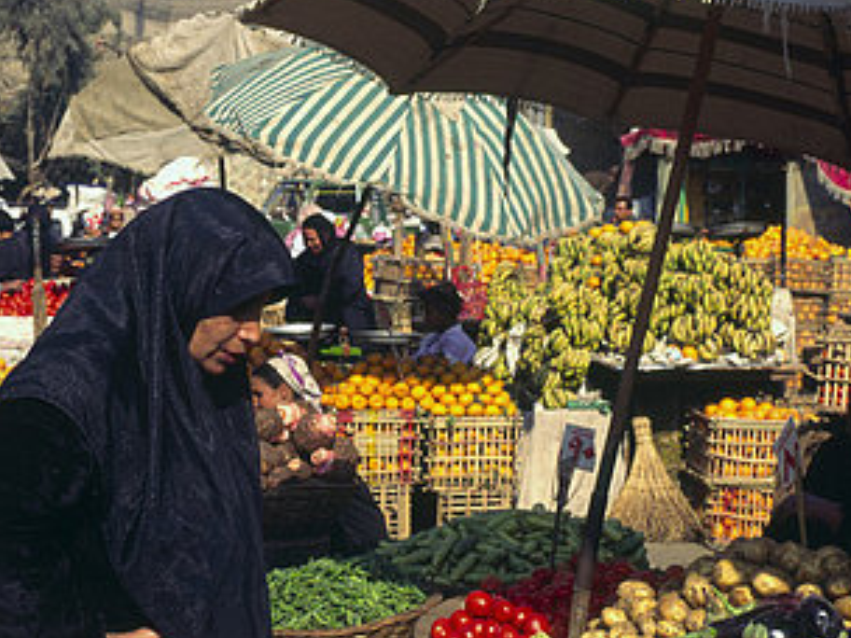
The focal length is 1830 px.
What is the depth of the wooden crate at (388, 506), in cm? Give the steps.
Edges: (392, 483), (392, 540)
True span: about 32.7 cm
Apparent span = 540 - 483 = 57 px
Distance = focal length * true span / apparent span = 1830 * 32.7 / 57 = 1049.8 cm
